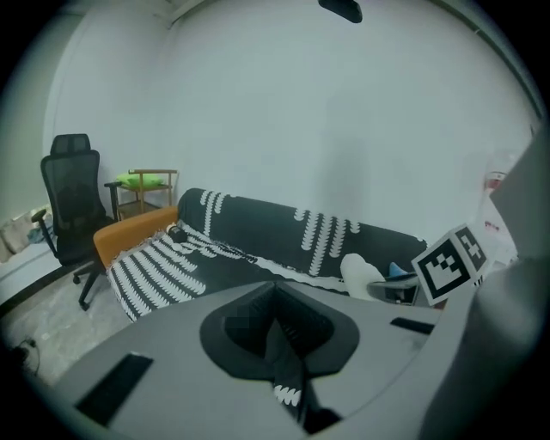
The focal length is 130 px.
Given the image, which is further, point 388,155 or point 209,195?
point 209,195

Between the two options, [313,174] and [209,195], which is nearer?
[313,174]

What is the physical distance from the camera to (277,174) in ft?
2.160

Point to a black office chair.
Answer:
(72, 201)

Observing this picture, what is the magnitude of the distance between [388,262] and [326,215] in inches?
15.51

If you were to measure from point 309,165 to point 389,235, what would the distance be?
0.524m

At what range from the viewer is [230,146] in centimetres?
70.2

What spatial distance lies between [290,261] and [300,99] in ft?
2.678

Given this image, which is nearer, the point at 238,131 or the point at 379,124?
the point at 379,124

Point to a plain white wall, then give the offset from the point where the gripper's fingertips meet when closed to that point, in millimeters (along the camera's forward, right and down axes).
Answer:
[302, 111], offset (414, 135, -563)

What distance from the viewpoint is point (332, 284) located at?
0.547 m

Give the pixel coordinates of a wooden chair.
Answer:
[146,181]

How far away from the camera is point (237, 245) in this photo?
0.721 m

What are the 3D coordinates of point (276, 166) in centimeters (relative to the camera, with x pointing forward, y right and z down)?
(64.9, 1.9, -25.8)

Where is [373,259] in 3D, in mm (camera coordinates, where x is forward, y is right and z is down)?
(511, 478, 205)

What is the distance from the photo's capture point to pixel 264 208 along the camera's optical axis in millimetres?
679

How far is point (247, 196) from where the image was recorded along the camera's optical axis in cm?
74.3

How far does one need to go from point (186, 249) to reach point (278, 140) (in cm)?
75.8

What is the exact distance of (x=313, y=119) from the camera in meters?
0.522

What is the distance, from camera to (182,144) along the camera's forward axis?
82.4 centimetres
